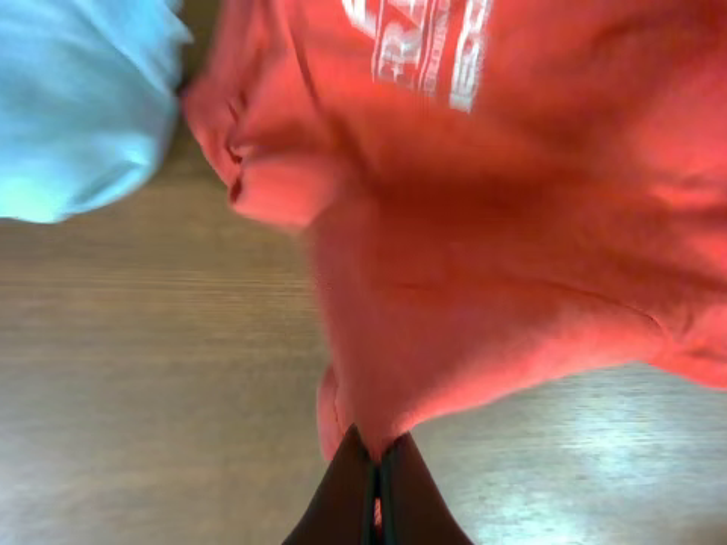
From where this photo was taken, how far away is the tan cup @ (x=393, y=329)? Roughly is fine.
I can't see the tan cup here.
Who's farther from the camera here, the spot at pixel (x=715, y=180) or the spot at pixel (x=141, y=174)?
The spot at pixel (x=715, y=180), by depth.
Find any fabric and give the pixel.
(x=580, y=197)
